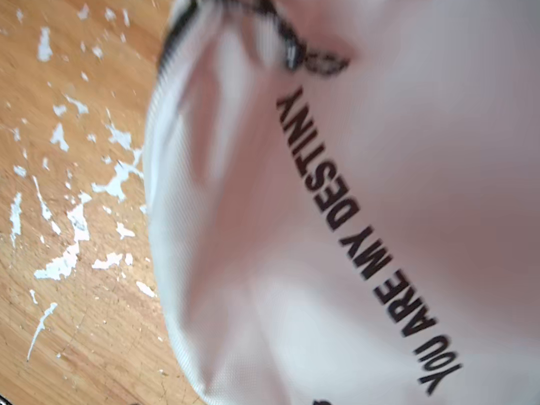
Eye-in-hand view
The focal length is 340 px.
Prompt: is the point at 88,252 nearer to camera compared to the point at 440,9
Response: no

Prompt: Estimate how far from the lens the point at 46,324 is. Round it.
Response: Approximately 22 centimeters.

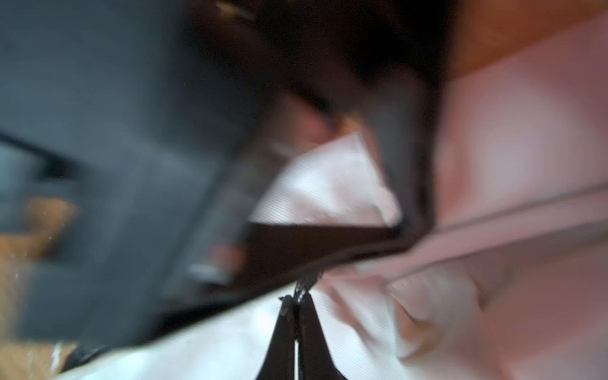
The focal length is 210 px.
Prompt: Estimate how far from the lens the point at 492,59 is. Round it.
Response: Approximately 12 centimeters.

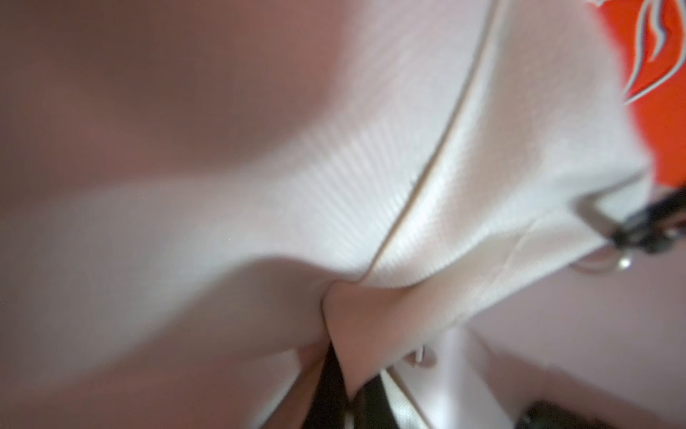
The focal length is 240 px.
Prompt: Estimate how far from the lens the point at 311,380 is. Round it.
Response: Approximately 8 centimeters.

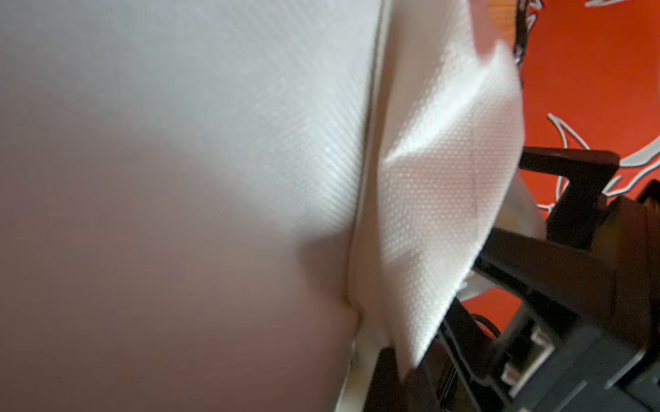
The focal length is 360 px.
Prompt: Estimate how far from the lens the point at 597,65 is. Round it.
Response: Approximately 46 centimeters.

